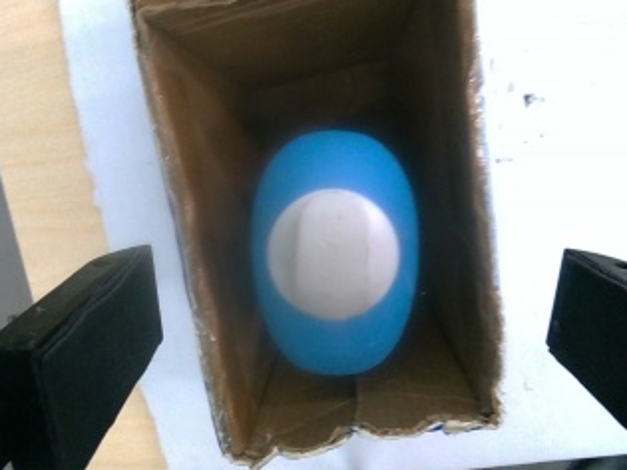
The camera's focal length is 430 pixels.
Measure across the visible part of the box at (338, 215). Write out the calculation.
True span ≈ 9.7 cm
Edges: (180, 230), (486, 202)
Apparent span = √((486 − 180)² + (230 − 202)²) = 307 px
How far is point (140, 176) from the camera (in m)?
0.316
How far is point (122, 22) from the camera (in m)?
0.302
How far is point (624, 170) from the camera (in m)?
0.280
